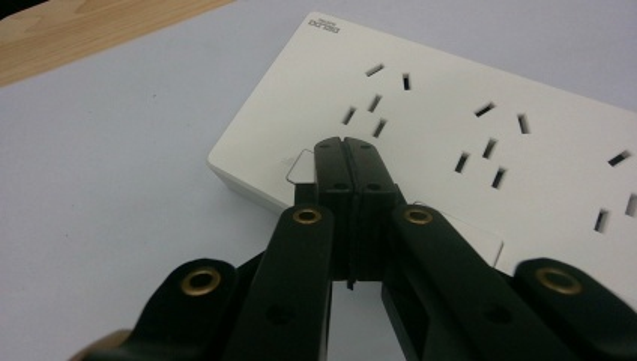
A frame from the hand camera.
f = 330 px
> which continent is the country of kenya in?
kenya is in africa.
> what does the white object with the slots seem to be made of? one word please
plastic
> Along the viewing direction, how far away is the spot at pixel x=616, y=166? (Unit: centimetres) Roughly is fine.
Somewhere near 11 cm.
> Compute the depth of the spot near x=302, y=166 in camera coordinates. (Unit: centimetres) Roughly is fine.
Its depth is about 12 cm.
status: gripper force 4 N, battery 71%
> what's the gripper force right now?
the gripper force is 4 N.
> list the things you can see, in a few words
a power strip, a black gripper, a pale tabletop
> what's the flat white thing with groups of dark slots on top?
a power strip with several sockets
> What is the direct line distance between the spot near x=302, y=166 and the spot at pixel x=307, y=239? (Unit: centimetres) Roughly is fine.
Roughly 6 cm.
